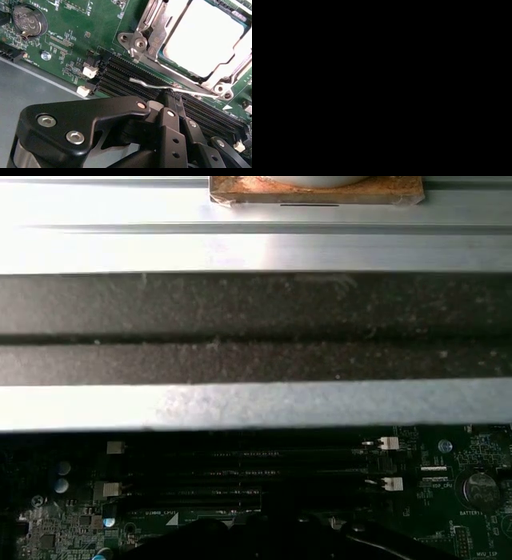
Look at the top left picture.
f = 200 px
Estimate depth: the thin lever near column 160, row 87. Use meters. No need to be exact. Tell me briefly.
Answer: I'd say 0.16 meters.
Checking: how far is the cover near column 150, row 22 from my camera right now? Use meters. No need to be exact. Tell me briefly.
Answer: Approximately 0.13 meters.
